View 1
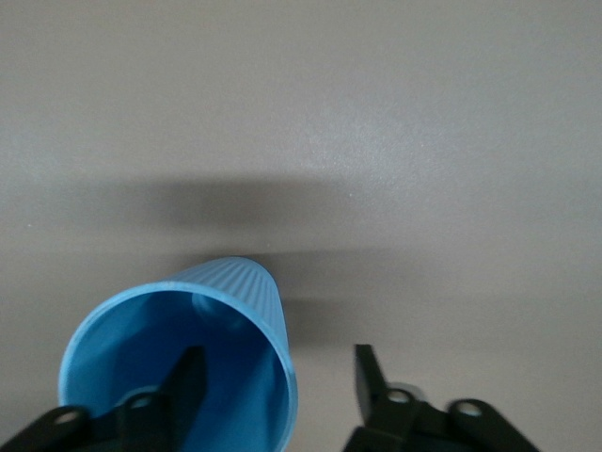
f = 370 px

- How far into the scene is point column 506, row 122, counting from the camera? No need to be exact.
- 22 centimetres.
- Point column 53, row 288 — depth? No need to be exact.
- 23 centimetres.
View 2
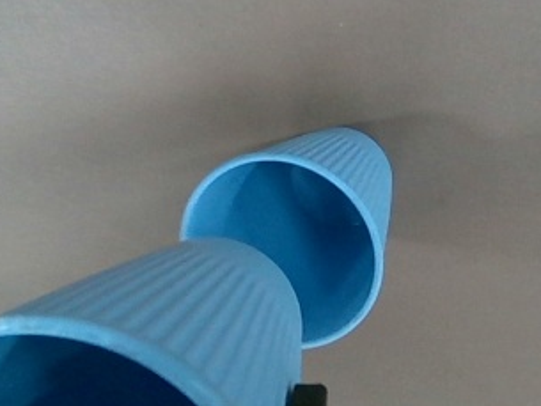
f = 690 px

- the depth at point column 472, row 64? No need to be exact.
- 33 centimetres.
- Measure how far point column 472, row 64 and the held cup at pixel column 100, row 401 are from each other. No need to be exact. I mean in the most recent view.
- 23 centimetres.
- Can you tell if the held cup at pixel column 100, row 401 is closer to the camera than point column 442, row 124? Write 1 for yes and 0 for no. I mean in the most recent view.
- 1
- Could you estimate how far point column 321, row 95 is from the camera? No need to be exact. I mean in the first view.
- 22 centimetres.
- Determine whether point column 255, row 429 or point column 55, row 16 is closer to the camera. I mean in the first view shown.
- Point column 255, row 429.
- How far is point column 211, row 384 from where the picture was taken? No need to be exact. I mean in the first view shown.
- 19 centimetres.
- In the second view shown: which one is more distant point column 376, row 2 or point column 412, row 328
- Point column 412, row 328.
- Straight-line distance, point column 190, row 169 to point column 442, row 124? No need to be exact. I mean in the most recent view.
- 14 centimetres.
